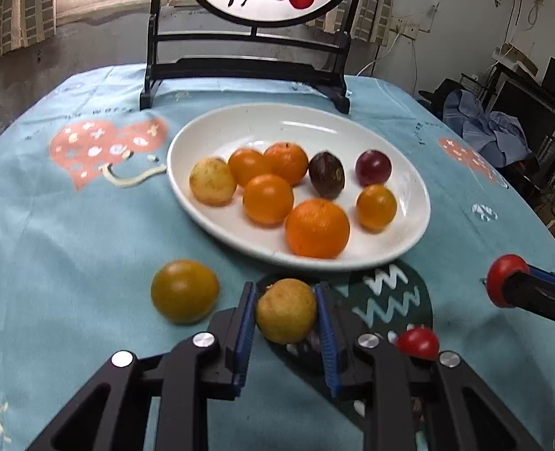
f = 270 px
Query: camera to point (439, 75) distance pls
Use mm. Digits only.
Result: 1112
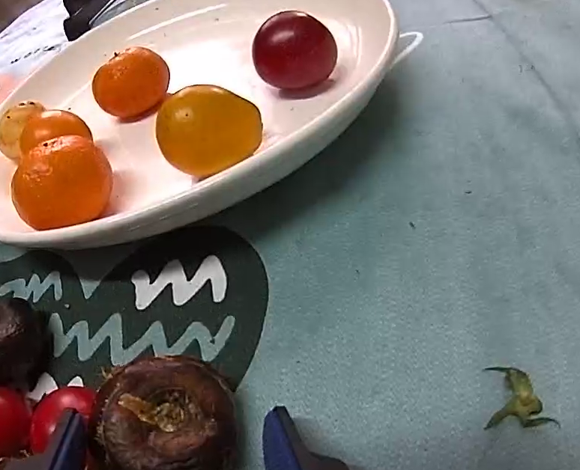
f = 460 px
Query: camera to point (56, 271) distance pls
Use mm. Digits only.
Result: 189
